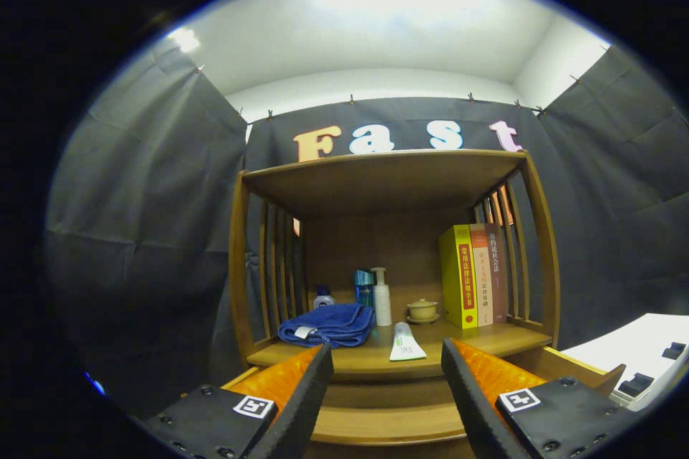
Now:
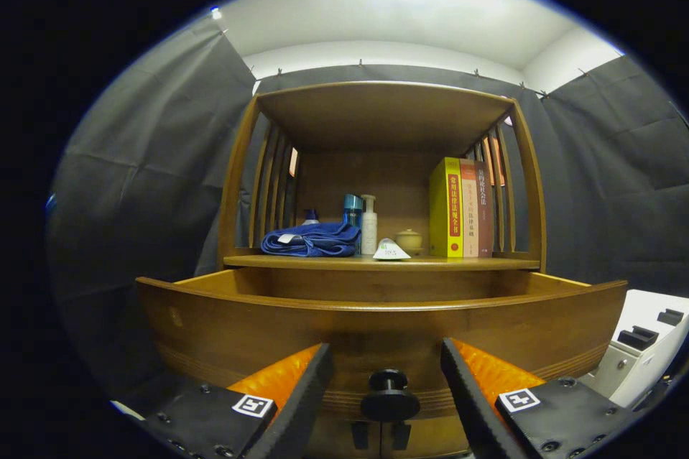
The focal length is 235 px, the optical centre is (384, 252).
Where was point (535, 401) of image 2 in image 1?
on the gripper
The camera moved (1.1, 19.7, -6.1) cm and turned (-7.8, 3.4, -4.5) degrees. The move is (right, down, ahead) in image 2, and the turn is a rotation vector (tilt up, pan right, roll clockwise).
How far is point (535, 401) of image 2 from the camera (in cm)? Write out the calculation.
Match in image 1: it moves with the camera, so can't triangulate
Depth ≈ 5.4 cm
